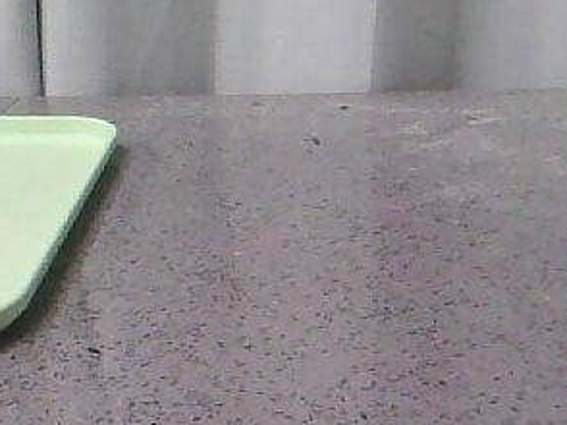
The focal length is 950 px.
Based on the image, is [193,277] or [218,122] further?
[218,122]

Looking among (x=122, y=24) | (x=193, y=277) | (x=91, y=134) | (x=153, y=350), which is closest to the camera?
(x=153, y=350)

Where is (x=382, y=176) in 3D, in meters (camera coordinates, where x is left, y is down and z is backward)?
(-0.051, -0.018, -0.498)

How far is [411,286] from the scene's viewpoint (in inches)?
14.77

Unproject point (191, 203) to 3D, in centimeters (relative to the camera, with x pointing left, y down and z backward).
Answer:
(4.5, -0.4, -46.0)

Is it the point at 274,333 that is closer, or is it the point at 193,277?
the point at 274,333

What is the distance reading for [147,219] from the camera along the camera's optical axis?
44.2 cm

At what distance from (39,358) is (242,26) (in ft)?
1.288

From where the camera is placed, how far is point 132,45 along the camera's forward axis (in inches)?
26.27

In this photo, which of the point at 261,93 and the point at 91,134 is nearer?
the point at 91,134

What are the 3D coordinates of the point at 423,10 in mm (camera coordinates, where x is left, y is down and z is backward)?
(-94, -136, -663)

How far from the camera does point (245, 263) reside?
0.395 m

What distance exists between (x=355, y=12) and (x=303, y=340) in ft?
1.209

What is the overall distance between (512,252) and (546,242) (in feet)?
0.067

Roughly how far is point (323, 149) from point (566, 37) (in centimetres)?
22.1

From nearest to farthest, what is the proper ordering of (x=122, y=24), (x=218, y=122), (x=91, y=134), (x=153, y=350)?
(x=153, y=350)
(x=91, y=134)
(x=218, y=122)
(x=122, y=24)

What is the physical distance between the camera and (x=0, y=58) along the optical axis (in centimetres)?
66.4

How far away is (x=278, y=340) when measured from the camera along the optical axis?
33.4cm

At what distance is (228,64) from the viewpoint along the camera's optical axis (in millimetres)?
678

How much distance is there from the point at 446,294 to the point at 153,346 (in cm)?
11.6

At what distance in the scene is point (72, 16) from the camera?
650 mm

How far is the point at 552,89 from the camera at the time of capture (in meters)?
0.660

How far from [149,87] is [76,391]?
1.335 feet
